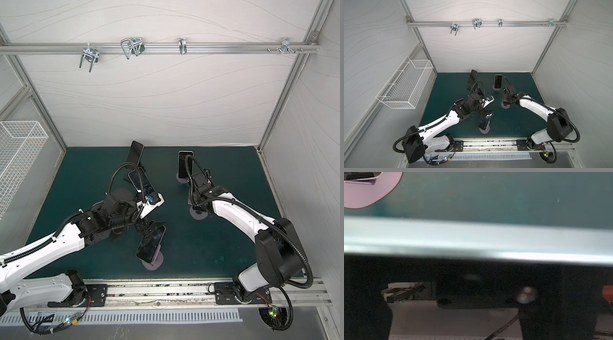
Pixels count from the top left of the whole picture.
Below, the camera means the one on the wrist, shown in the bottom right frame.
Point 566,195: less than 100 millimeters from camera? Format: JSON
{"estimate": false}
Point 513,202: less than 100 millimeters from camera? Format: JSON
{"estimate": false}
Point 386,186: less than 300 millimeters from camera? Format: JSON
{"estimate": true}
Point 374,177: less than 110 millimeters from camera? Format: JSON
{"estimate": false}
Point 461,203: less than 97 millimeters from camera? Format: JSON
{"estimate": false}
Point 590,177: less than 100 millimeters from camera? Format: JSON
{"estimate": false}
